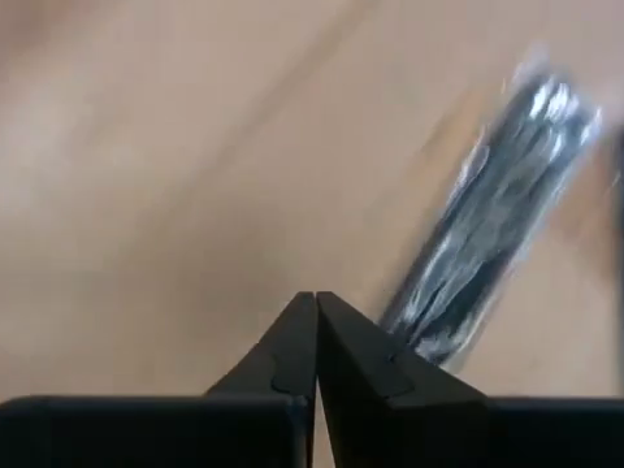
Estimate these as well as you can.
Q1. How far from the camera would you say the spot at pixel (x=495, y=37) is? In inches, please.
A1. 5.5 in.

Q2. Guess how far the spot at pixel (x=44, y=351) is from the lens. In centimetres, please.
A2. 9.5 cm.

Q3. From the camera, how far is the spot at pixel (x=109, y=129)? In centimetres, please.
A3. 10.0 cm.

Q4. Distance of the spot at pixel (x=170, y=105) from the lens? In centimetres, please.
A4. 10.5 cm.

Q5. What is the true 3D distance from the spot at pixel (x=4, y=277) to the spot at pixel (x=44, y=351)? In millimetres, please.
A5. 20 mm.

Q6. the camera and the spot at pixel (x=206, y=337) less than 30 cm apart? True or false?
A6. True.

